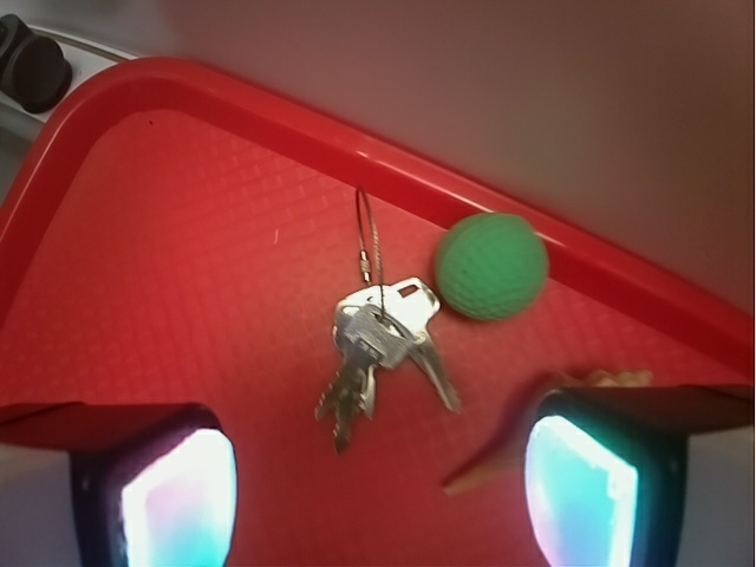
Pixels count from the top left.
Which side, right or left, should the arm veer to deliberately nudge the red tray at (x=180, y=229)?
left
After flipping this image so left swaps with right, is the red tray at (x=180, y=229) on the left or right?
right
